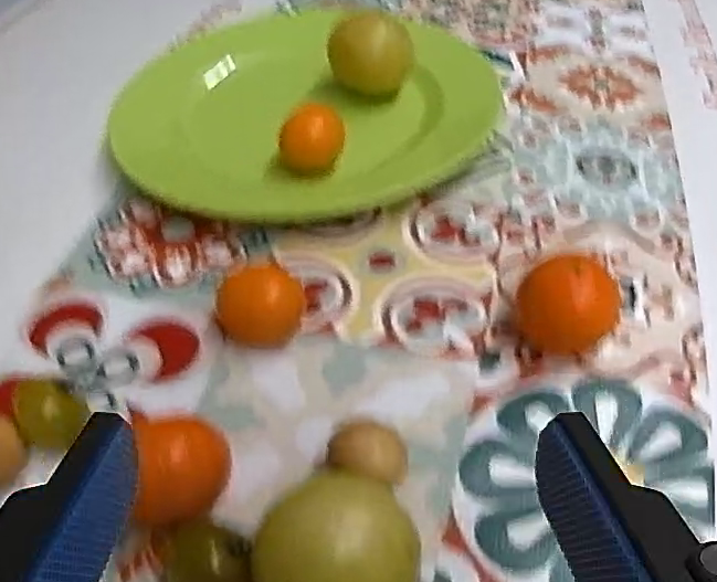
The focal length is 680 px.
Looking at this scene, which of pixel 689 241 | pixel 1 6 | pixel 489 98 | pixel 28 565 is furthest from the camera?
pixel 1 6

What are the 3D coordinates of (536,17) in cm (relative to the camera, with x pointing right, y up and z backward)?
(13.3, 20.0, -46.3)

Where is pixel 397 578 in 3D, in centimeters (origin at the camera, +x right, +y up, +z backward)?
(1.0, -7.5, -16.8)

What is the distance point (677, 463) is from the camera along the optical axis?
217 mm

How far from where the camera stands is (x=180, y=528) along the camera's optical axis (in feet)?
0.630

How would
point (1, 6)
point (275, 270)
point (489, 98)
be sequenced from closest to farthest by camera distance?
1. point (275, 270)
2. point (489, 98)
3. point (1, 6)

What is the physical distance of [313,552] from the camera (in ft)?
0.549

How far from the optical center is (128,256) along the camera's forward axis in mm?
304

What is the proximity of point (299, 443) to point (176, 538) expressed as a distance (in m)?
0.060

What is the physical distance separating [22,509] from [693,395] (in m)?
0.231

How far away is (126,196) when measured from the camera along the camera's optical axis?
337 mm

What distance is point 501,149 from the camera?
348 mm

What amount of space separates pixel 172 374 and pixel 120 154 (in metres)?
0.134

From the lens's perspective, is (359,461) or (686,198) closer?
(359,461)

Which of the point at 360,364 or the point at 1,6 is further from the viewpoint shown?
the point at 1,6

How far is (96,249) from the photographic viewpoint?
0.310 meters

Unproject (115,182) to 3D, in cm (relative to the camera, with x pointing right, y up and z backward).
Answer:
(-13.1, 5.7, -34.7)

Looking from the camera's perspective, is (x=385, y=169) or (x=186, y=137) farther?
(x=186, y=137)

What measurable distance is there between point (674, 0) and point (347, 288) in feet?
1.372

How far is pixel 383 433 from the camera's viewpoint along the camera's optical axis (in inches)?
8.22

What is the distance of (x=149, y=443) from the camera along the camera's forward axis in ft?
0.639

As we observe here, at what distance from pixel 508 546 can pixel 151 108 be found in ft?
0.979

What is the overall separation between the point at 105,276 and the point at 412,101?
194 millimetres
